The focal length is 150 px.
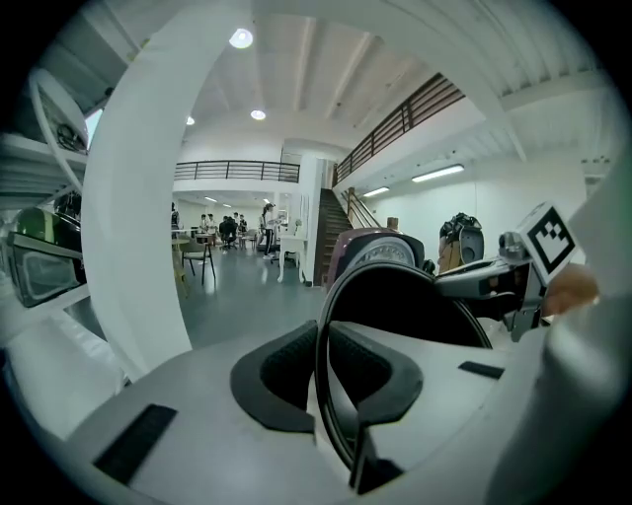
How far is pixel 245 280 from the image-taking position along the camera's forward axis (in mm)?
2443

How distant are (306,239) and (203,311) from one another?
5.842ft

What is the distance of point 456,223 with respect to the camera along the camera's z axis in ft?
4.208

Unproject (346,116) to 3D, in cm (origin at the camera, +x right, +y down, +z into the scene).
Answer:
(101.9, -513.9, 453.4)

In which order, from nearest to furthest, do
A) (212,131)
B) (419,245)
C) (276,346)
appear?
(276,346) → (419,245) → (212,131)

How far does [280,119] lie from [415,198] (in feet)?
17.821

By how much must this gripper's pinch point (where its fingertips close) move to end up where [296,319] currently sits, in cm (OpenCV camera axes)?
(-27.1, 74.4, 151.0)

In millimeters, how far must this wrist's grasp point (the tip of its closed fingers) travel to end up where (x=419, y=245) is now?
314

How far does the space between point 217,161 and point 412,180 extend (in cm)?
641.6

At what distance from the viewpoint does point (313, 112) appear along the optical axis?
4.506m

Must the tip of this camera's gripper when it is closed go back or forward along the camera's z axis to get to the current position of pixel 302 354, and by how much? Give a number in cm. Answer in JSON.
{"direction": "back", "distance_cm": 2.7}

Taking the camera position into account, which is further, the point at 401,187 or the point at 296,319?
the point at 401,187

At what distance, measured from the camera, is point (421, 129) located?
1.704 meters

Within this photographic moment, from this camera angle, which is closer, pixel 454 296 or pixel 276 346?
pixel 276 346

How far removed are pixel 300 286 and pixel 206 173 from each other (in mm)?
5695

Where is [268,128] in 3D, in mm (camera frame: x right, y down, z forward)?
(-1943, -4613, 4539)

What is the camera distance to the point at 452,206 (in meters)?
2.397

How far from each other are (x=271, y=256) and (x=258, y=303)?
217.3cm

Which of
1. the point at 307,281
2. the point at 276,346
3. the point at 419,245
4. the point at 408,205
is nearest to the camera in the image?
the point at 276,346

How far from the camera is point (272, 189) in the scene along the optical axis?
17.369 feet

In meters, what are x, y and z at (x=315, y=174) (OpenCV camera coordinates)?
(-0.063, -1.192, 2.171)

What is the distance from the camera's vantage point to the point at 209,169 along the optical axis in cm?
448.1

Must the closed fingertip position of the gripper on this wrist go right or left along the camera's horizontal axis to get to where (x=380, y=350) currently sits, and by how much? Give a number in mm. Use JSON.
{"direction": "right", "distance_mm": 22}

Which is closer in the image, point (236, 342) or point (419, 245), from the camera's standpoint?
point (419, 245)

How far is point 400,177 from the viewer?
3.346 metres

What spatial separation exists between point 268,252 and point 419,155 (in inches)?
161.82

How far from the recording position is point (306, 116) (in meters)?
4.550
